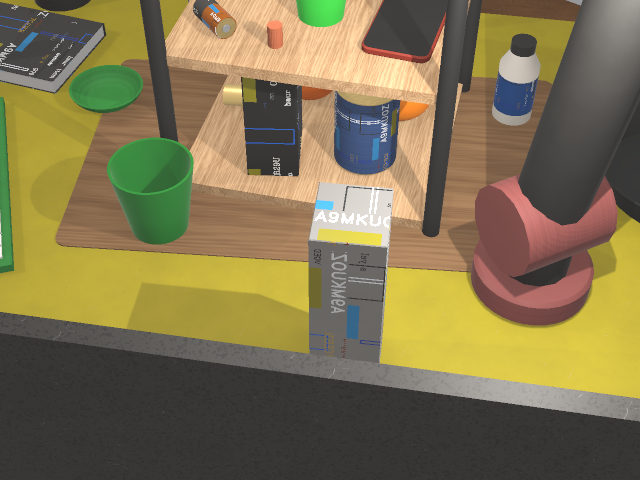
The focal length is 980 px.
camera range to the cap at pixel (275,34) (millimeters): 1004
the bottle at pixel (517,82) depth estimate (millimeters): 1181
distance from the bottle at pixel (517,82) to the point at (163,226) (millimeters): 461
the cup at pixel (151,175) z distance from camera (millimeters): 1098
